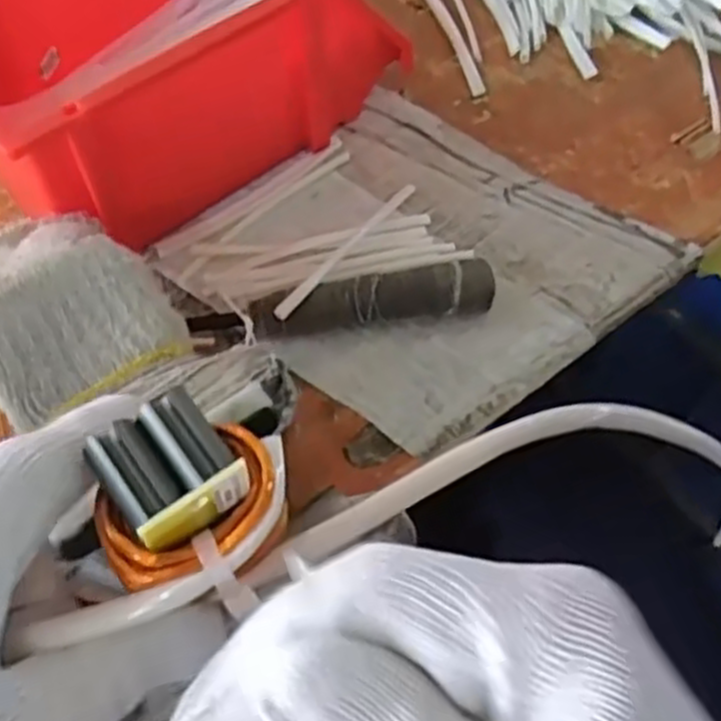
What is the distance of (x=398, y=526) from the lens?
0.850ft

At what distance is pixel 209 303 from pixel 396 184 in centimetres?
13.9

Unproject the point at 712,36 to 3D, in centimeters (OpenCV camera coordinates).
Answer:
(24.1, -22.1, 54.9)

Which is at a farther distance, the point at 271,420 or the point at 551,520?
the point at 551,520

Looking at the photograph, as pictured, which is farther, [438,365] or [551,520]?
[551,520]

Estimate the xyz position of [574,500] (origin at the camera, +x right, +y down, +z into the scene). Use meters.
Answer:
(0.281, 0.184, 1.046)

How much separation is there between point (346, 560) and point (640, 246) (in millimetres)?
357

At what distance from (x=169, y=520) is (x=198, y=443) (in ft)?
0.08

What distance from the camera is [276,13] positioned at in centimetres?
40.4

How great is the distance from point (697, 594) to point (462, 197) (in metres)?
0.72

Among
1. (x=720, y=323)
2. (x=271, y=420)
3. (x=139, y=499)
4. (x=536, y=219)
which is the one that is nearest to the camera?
(x=139, y=499)

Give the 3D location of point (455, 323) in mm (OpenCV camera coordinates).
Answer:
(53, -21, 441)

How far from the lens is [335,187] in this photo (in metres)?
0.49

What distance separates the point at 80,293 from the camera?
1.013 feet

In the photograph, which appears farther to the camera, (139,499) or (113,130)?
(113,130)

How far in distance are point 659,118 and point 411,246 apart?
0.685ft

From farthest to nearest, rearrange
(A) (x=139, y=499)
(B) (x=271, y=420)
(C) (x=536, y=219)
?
(C) (x=536, y=219), (B) (x=271, y=420), (A) (x=139, y=499)

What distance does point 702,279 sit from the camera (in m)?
0.74

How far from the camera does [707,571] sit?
0.96 meters

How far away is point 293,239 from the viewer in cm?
46.7

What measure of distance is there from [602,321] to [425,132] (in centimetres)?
17.0

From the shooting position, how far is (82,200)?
39.1 centimetres

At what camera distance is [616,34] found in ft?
1.88
